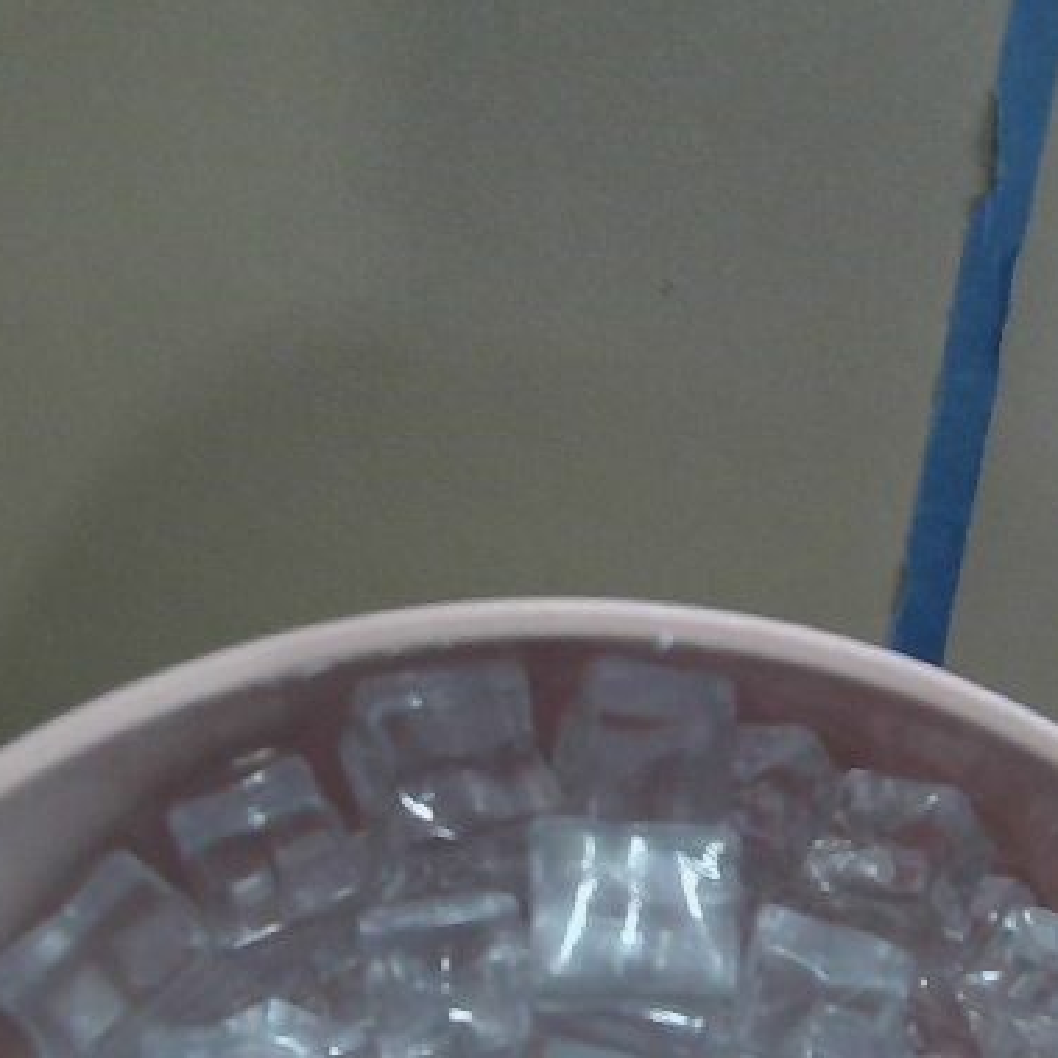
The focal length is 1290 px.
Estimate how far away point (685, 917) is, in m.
0.156
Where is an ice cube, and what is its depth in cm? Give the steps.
Position in the image: (640, 755)
Endpoints: (560, 736), (733, 742)
Apparent span = √((733 - 560)² + (742 - 736)²) = 173 px
Physical span ≈ 2.2 cm
Distance from the camera = focal length × physical span / apparent span = 1290 × 2.2 / 173 = 16.4 cm
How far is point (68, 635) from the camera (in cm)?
21.1
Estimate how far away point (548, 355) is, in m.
0.211
